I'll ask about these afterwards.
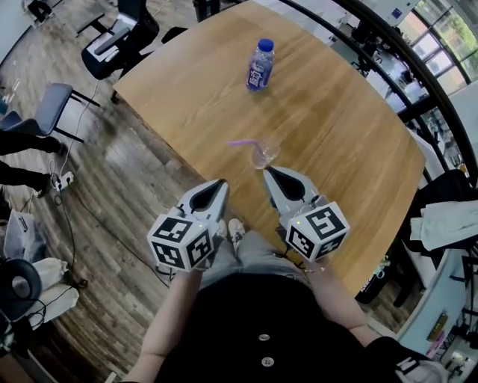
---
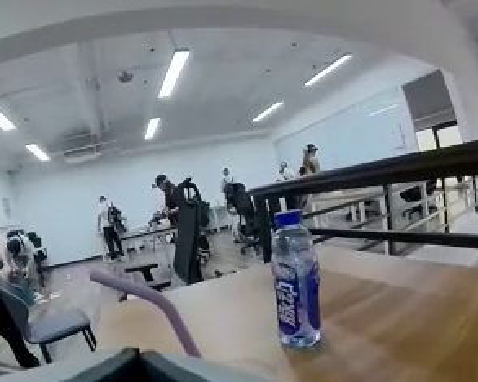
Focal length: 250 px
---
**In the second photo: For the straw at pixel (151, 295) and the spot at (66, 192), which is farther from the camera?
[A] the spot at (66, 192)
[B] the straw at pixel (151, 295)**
[A]

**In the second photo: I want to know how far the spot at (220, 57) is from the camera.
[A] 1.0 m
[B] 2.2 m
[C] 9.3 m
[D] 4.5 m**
[D]

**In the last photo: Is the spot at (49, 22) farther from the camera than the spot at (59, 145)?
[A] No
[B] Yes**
[A]

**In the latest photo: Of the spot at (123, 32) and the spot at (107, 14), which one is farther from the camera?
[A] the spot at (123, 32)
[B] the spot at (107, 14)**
[A]

